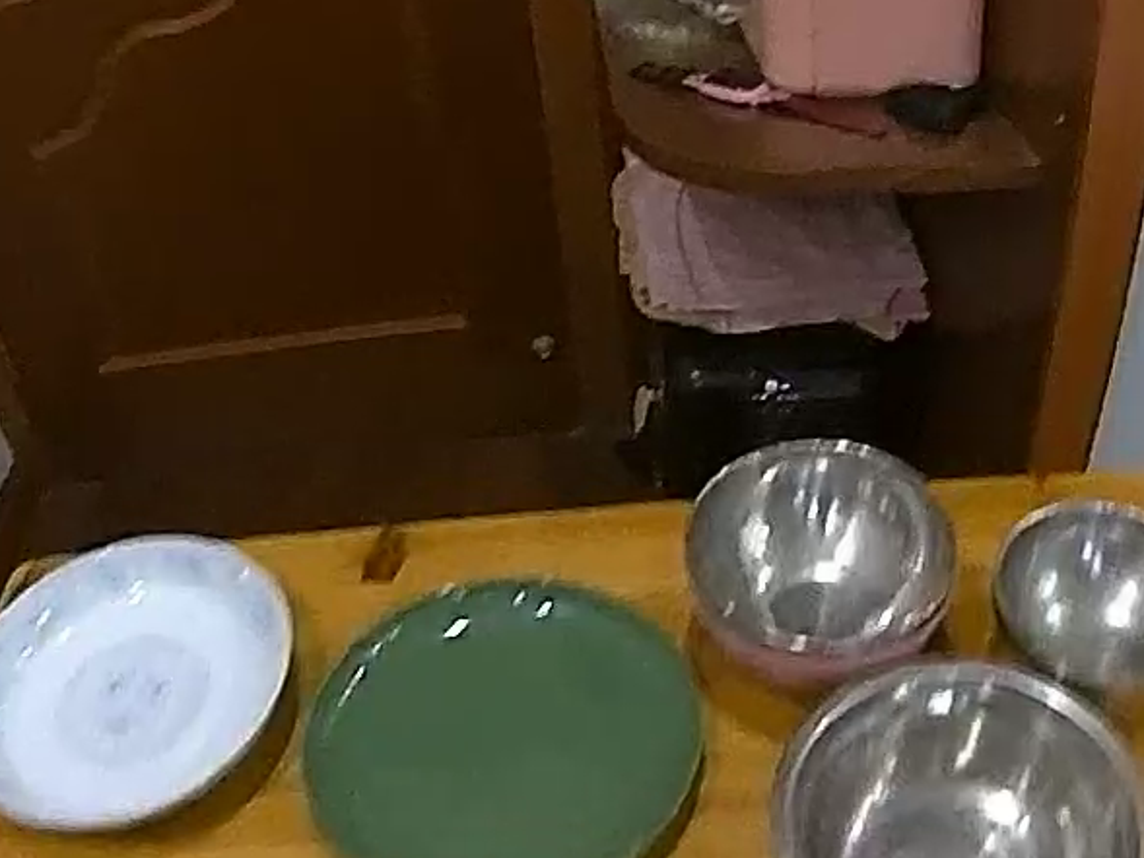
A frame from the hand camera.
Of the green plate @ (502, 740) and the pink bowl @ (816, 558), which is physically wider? The green plate
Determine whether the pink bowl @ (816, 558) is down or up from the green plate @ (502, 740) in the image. Up
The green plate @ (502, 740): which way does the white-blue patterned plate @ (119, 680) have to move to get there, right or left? Right
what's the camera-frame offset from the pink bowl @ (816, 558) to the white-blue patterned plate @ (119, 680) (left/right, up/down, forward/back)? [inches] Left 13 inches; down 2 inches; forward 2 inches
